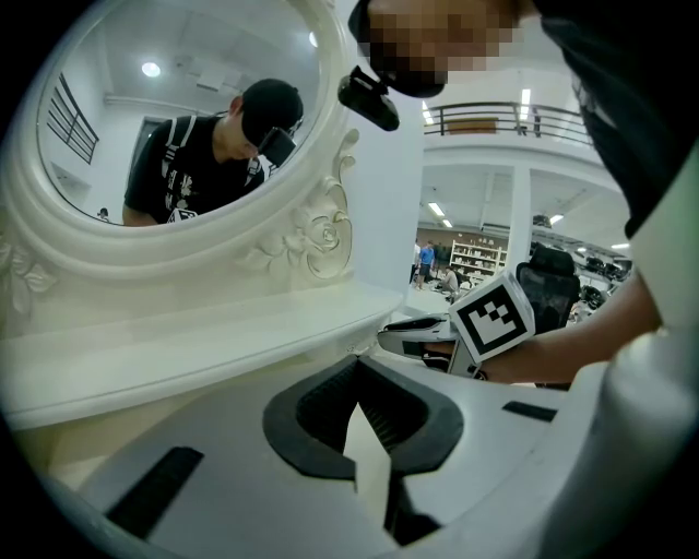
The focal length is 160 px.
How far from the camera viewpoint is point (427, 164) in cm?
221.0

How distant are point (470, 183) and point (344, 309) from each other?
11.994ft

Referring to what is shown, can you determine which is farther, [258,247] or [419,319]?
[419,319]

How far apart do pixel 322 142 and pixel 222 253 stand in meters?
0.224

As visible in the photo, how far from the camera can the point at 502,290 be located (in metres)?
0.112

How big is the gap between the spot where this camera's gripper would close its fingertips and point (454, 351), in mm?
113

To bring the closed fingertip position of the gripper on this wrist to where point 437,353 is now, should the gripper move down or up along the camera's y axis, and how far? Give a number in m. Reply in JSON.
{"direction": "down", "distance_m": 0.035}

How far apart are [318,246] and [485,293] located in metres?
0.231

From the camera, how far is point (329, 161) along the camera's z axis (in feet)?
0.784

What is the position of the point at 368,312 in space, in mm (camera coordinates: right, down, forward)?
(23, 45, 217)

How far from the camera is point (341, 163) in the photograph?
26.1 centimetres

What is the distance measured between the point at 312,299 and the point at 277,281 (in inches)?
2.39

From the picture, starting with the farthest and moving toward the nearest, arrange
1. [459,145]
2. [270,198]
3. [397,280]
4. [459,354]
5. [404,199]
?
[459,145], [397,280], [404,199], [270,198], [459,354]

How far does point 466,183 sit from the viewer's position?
2484mm

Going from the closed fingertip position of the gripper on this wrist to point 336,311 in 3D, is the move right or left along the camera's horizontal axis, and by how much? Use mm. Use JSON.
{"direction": "left", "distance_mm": 27}

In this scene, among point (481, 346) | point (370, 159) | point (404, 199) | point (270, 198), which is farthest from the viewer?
point (404, 199)

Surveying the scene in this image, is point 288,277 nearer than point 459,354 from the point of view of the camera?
No

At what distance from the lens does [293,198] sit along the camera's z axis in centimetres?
20.9

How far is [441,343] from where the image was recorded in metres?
0.168

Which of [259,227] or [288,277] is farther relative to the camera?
[288,277]

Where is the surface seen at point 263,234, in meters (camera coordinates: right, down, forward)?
(-0.116, -0.060, 0.198)

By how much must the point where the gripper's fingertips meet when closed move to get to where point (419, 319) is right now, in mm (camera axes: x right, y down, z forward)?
(98, 9, 131)

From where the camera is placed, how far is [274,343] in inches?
4.96

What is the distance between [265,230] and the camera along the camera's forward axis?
19.8 cm

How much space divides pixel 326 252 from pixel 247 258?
5.10 inches

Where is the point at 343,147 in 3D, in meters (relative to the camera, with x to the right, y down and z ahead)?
(-0.015, -0.239, 0.252)

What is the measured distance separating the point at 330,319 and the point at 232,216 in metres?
0.163
